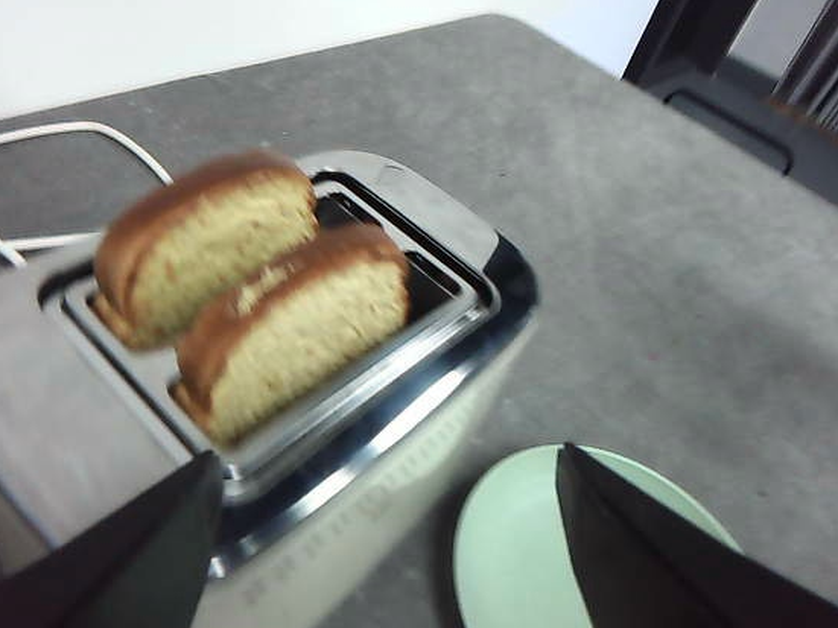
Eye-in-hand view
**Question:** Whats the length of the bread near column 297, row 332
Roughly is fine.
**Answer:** About 10 cm

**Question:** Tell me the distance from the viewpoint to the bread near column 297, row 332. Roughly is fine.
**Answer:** About 26 cm

